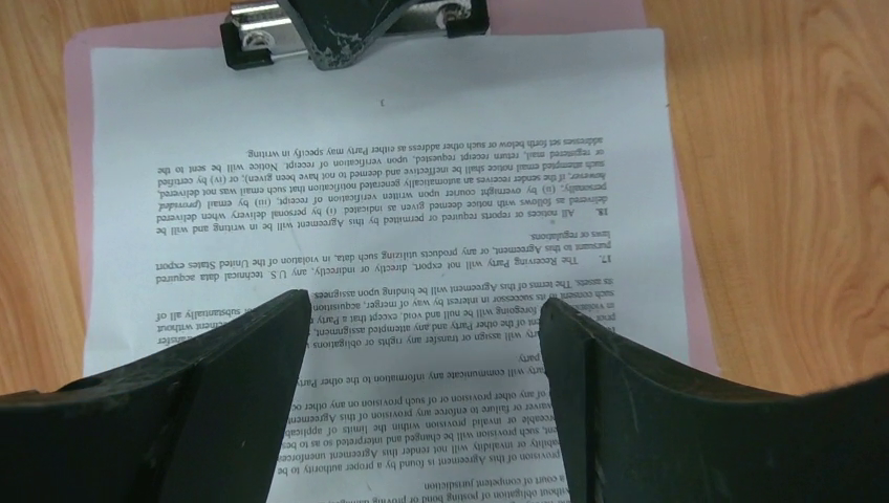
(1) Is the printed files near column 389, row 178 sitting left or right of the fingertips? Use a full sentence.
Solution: In this image, the printed files near column 389, row 178 sits on the gripper's left.
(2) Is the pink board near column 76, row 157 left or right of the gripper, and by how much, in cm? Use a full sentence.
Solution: To be in line with the pink board near column 76, row 157, the fingertips should slide 13.4 cm left.
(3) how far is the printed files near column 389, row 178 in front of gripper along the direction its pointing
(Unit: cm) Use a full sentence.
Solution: Along the gripper's pointing direction, the printed files near column 389, row 178 lies ahead of the fingertips by 4.8 cm.
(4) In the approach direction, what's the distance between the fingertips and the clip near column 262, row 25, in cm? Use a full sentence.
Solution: Along the gripper's pointing direction, the clip near column 262, row 25 lies ahead of the fingertips by 8.8 cm.
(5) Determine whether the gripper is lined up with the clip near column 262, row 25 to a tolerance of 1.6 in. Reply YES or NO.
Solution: NO
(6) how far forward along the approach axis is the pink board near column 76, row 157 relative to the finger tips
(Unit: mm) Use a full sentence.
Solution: Looking down the gripper's axis, the fingertips are behind the pink board near column 76, row 157 by 54 mm.
